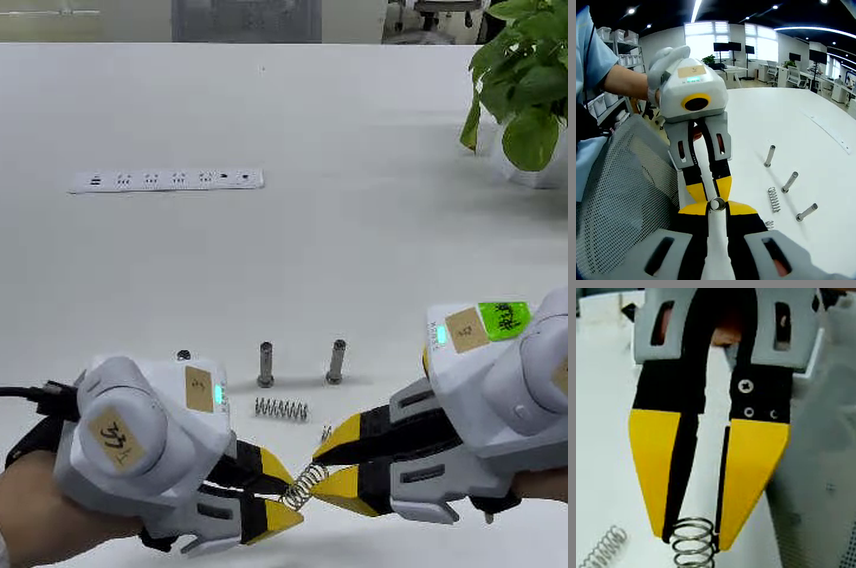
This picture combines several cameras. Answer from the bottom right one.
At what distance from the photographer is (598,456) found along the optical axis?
0.996 ft

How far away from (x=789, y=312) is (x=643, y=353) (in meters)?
0.064

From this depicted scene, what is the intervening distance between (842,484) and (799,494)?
1.90 inches

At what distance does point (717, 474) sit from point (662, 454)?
198mm

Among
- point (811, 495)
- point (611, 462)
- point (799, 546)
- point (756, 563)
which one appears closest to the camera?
point (756, 563)

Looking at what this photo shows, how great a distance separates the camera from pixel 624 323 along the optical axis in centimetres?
120.2

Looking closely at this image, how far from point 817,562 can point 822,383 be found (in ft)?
0.574

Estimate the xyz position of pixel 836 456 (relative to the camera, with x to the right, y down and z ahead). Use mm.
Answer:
(111, 22, 236)

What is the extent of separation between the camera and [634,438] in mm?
101

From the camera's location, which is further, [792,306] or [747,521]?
[747,521]

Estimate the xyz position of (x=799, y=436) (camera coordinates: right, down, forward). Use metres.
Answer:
(0.088, 0.007, 0.282)

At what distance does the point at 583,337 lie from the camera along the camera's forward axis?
0.939 meters

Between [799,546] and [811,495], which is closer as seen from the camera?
[799,546]

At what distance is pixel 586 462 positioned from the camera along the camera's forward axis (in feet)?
0.954

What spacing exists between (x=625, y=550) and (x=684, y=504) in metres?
0.073

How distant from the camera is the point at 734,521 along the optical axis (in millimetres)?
89

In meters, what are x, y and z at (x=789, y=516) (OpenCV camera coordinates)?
(0.072, 0.083, 0.250)

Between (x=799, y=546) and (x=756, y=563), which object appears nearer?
(x=756, y=563)

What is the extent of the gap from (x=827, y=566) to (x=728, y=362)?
0.535m

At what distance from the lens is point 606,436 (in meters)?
0.340

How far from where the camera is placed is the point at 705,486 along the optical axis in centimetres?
27.1

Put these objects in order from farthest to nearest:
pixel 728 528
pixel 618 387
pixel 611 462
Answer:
pixel 618 387 → pixel 611 462 → pixel 728 528

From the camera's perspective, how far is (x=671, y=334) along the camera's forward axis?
0.112m
